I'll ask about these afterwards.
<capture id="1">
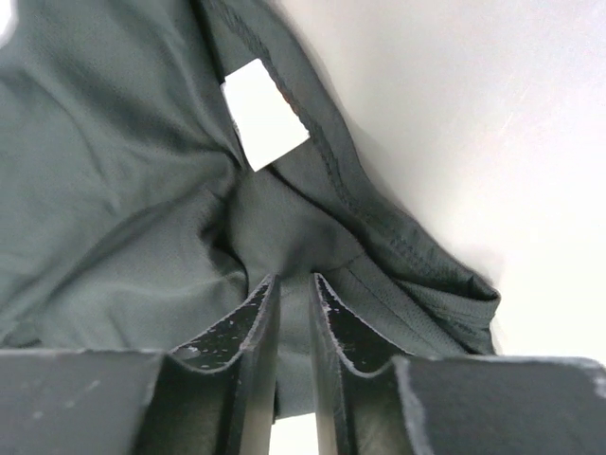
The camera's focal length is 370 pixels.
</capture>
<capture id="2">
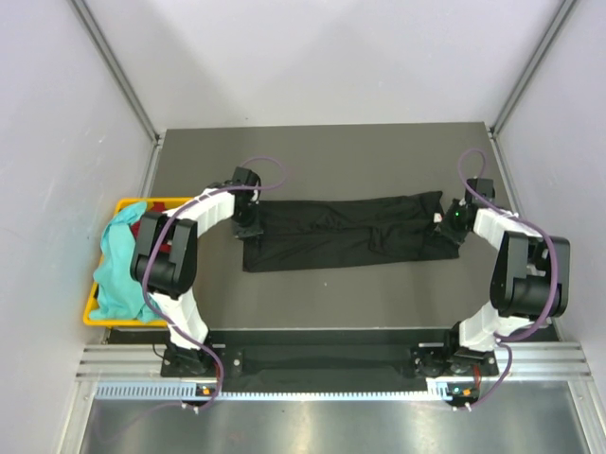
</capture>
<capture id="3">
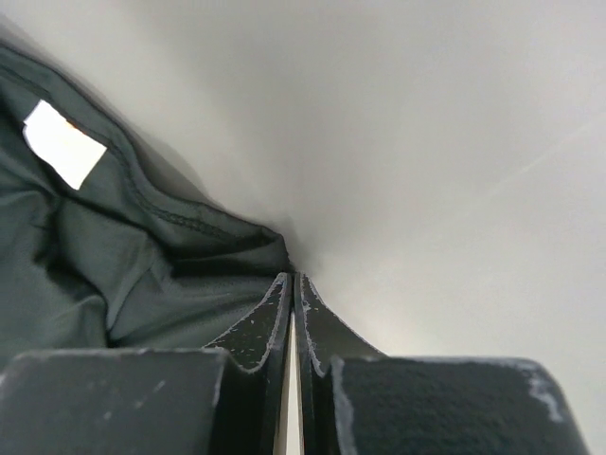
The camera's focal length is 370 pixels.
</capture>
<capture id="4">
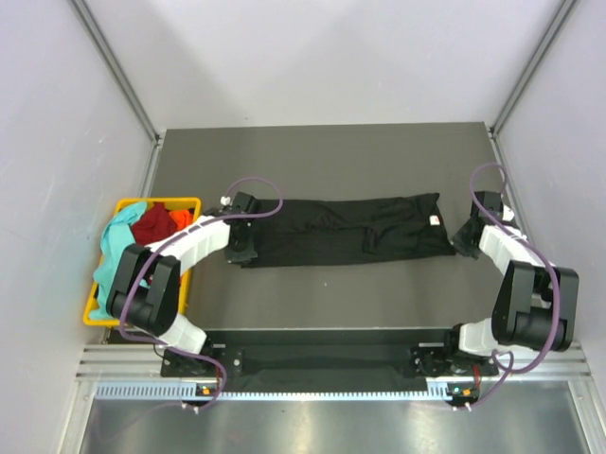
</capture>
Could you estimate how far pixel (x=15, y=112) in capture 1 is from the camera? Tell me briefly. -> That's 6 in.
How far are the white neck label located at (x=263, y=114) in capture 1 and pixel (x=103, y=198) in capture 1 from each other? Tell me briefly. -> It comes to 3 in.
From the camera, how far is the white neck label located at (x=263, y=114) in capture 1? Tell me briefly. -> Roughly 5 in.
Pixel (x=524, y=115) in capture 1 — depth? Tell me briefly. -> Maybe 4 in.
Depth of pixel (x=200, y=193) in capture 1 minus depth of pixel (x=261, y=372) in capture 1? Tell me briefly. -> 3 in farther.
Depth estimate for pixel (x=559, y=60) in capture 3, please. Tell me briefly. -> Around 5 in.
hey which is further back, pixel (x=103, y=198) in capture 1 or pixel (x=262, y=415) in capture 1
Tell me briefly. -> I think pixel (x=103, y=198) in capture 1.
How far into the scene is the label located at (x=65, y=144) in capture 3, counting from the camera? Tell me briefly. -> It's about 6 in away.
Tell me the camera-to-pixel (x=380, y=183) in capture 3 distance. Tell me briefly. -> 6 in, roughly.
